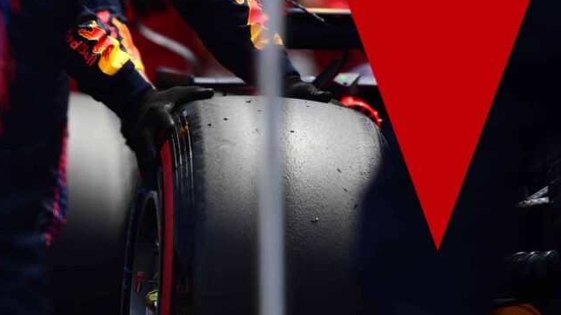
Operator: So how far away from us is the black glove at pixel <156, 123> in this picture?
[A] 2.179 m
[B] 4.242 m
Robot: A
